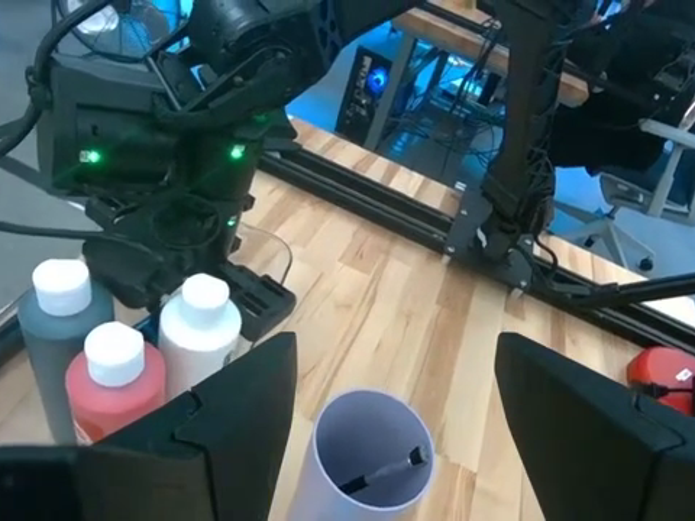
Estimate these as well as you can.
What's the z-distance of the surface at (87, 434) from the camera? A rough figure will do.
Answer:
Somewhere near 25 centimeters.
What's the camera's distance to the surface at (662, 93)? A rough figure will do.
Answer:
About 147 centimeters.
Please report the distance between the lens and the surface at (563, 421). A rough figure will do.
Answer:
I'd say 8 centimeters.
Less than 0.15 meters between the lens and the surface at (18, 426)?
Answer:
no
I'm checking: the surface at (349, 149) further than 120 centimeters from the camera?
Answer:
no
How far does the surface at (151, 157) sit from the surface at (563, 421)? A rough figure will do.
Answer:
My estimate is 28 centimeters.
